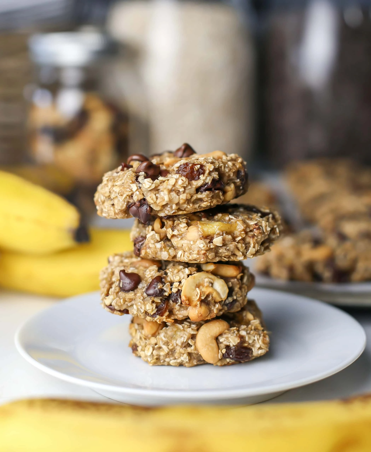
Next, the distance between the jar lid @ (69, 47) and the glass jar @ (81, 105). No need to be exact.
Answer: Just about 5cm.
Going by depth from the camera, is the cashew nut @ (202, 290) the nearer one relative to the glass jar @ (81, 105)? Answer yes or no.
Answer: Yes.
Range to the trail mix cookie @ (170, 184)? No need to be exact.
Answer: 37cm.
